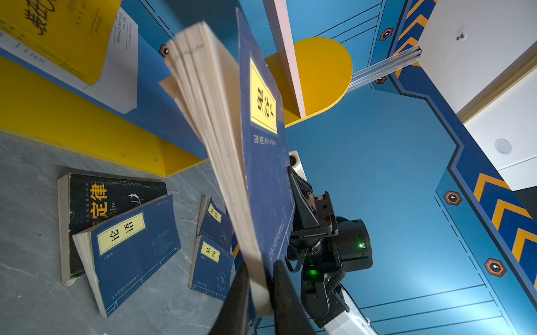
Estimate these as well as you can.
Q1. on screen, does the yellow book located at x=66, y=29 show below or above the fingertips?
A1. above

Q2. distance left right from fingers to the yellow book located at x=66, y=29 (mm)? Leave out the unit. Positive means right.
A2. -205

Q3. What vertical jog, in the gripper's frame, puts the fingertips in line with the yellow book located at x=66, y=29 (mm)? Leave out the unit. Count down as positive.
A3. -118

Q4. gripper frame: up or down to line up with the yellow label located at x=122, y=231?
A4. down

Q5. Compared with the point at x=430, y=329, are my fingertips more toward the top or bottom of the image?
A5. top

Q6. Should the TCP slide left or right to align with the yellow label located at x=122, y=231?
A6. left

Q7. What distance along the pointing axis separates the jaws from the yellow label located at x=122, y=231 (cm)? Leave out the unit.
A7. 19.2

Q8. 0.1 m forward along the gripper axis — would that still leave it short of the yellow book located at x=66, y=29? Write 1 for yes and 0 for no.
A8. 1

